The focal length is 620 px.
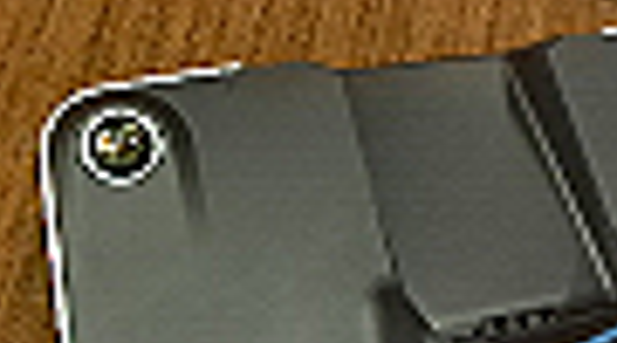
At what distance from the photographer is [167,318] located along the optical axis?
41.0 centimetres

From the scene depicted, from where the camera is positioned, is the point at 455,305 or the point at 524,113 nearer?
the point at 455,305

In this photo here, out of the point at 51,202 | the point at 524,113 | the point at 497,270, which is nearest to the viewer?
the point at 51,202

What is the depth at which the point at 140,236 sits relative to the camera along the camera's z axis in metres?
0.426

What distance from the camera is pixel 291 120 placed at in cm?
47.4

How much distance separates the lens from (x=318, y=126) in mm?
475

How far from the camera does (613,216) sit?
1.599 ft

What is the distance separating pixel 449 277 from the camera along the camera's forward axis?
0.471 m

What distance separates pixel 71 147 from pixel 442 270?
0.283 metres

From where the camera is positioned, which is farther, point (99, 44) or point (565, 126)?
point (99, 44)

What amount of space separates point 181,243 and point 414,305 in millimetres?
174

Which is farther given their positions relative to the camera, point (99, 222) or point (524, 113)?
point (524, 113)

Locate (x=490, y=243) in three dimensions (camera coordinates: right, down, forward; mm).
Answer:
(147, 58, 491)

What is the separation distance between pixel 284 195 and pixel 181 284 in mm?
95

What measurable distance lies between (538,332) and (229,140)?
0.251 metres

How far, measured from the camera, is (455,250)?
0.483 m

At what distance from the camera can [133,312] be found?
409mm

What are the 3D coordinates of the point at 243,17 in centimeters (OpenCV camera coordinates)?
(-7.9, -18.9, 79.1)

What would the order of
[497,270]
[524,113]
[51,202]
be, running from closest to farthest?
[51,202], [497,270], [524,113]

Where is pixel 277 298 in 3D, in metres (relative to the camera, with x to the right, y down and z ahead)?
(-0.021, 0.087, 0.422)

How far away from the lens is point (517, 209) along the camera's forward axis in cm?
51.1

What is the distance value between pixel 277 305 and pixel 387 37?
502 millimetres

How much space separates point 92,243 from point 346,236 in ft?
0.565
